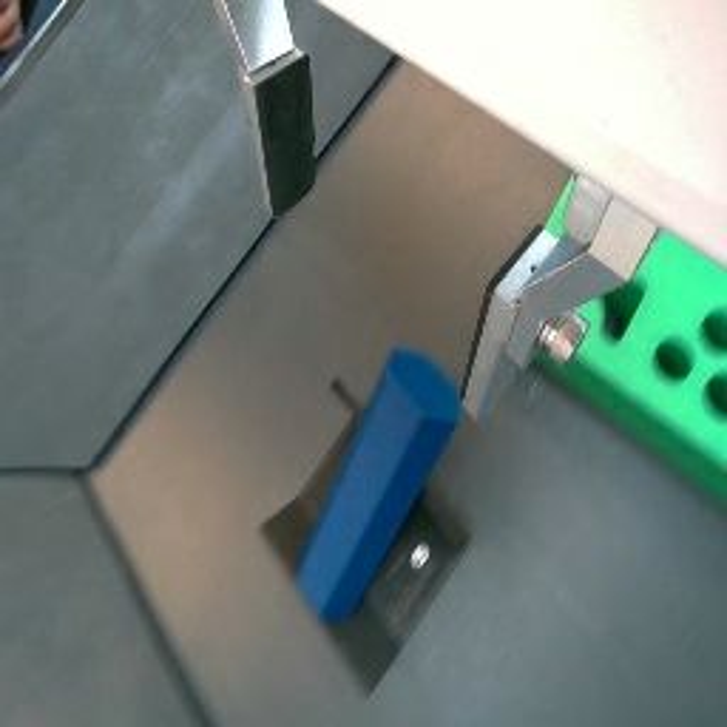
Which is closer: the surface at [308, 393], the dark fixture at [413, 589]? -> The dark fixture at [413, 589].
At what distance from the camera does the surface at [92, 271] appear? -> 39.9 cm.
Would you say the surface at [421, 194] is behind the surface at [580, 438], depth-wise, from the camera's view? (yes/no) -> Yes.
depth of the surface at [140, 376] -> 42.6 cm.
